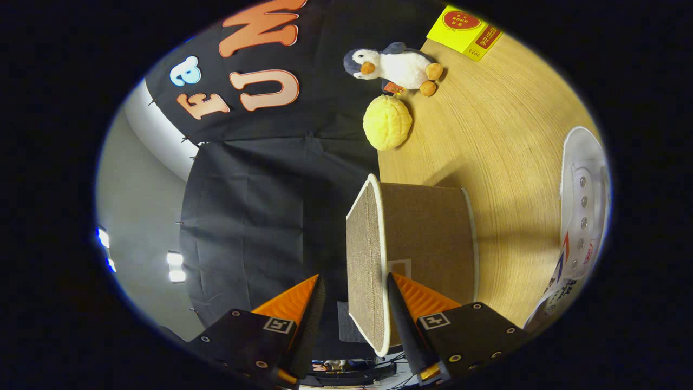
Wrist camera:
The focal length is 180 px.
So how far is the spot at pixel column 426, row 130 from the brown fabric storage box near column 427, row 233? Report lengths in meters. About 0.314 metres
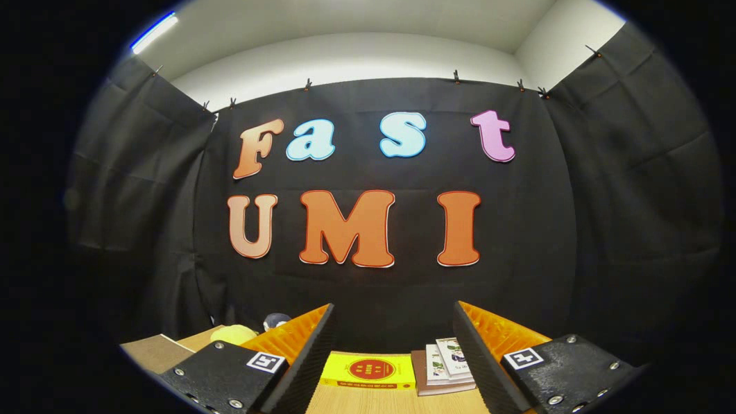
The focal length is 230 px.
So how far is the white wall near column 358, row 55 from the flat yellow box near column 368, row 372? Report lengths in meters. About 1.814 metres
